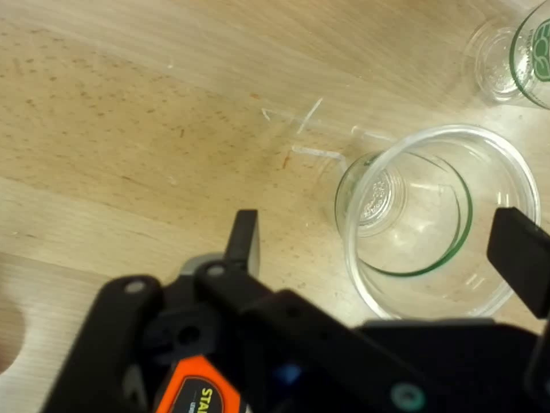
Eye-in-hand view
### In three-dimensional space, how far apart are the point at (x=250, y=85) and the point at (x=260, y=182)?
Around 6.5 cm

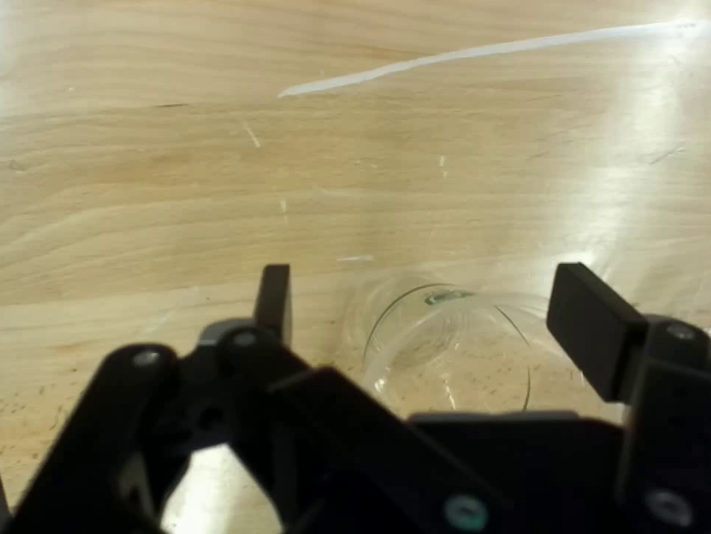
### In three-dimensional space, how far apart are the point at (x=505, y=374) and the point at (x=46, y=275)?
Around 25.1 cm

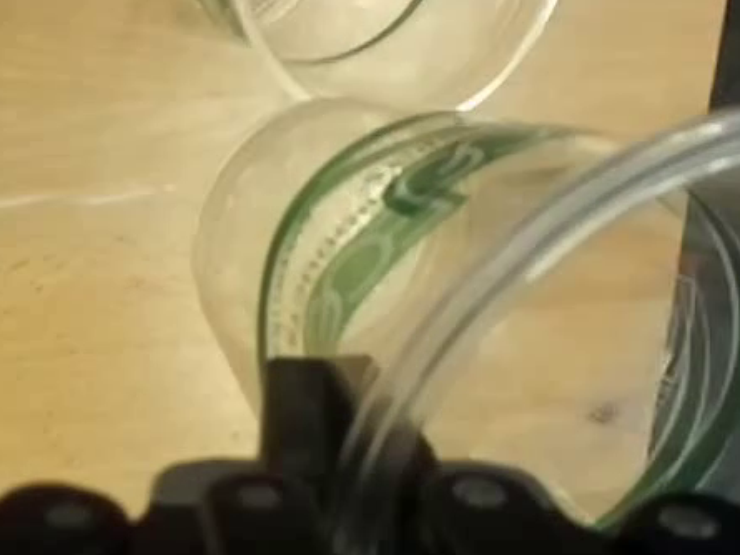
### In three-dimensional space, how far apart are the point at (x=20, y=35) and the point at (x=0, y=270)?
Around 7.7 cm

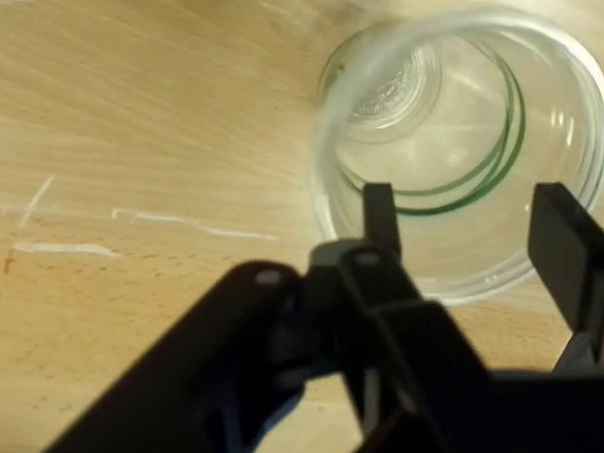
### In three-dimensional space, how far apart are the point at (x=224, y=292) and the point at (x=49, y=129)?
Around 20.1 cm

